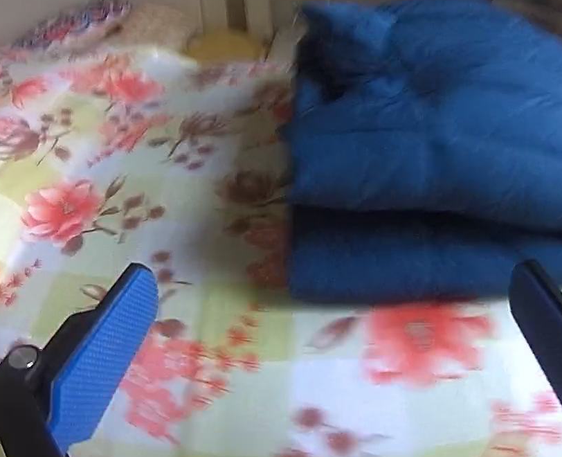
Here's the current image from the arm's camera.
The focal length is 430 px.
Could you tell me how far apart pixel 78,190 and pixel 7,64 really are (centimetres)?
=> 30.5 centimetres
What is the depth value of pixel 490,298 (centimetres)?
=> 24.7 centimetres
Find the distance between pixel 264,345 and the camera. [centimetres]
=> 25.2 centimetres
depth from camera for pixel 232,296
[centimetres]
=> 28.1 centimetres
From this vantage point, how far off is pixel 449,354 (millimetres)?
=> 228 millimetres
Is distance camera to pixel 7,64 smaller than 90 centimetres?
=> yes
